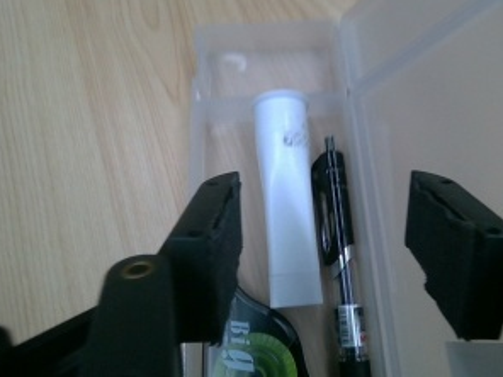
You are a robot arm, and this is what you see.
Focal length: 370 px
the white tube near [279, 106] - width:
0.8 inches
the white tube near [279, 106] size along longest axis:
3.5 inches
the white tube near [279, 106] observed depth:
6.3 inches
